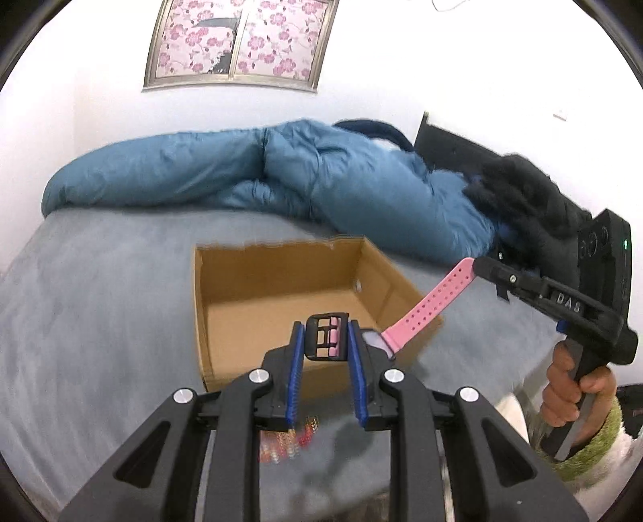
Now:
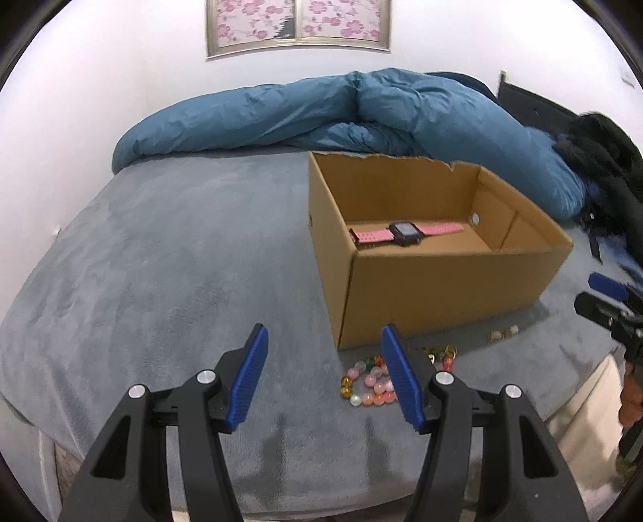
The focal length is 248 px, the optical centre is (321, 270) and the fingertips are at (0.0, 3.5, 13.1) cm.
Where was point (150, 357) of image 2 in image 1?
[86, 424]
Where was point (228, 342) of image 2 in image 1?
[139, 416]
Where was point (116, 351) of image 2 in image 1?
[62, 418]
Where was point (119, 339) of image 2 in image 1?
[61, 407]
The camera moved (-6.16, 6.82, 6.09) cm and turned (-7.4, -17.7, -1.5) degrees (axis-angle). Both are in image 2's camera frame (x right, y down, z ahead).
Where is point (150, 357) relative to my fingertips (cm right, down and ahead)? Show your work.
In image 1: (86, 424)
Lens distortion: too large to triangulate
Depth ≈ 18.4 cm
Right of the camera ≈ -16.4 cm
Down from the camera ≈ 8.3 cm
From the fingertips = (right, down, depth) - fingertips = (-16.4, 8.3, 18.4) - (0.0, 3.5, 13.1) = (-16.4, 4.8, 5.3) cm
Between the fingers? no
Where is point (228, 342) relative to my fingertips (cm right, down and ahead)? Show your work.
In image 1: (139, 416)
Lens distortion: too large to triangulate
Depth ≈ 21.4 cm
Right of the camera ≈ -8.8 cm
Down from the camera ≈ 6.7 cm
From the fingertips = (right, down, depth) - fingertips = (-8.8, 6.7, 21.4) - (0.0, 3.5, 13.1) = (-8.8, 3.2, 8.3) cm
Between the fingers? no
